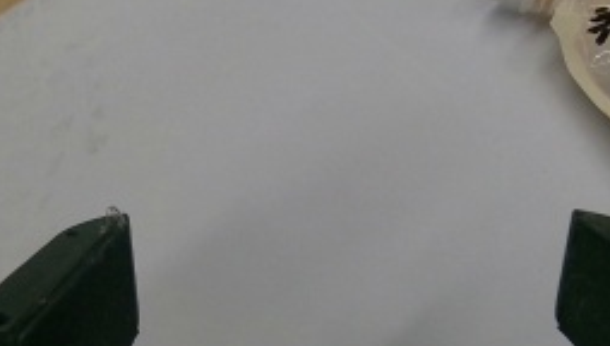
Estimate how far from the lens pixel [6, 118] is. Use mm.
Answer:
Roughly 283 mm
How far from the camera would you say pixel [435, 42] is? Use mm.
Answer:
Roughly 229 mm
For the log: distance between pixel [435, 42] and pixel [250, 116]? Use mm.
Answer:
Roughly 86 mm
Which has more distance from the camera: pixel [306, 20] or pixel [527, 128]?
Answer:
Pixel [306, 20]
At what distance from the camera does pixel [68, 157] appear? Use mm.
Answer:
Roughly 250 mm
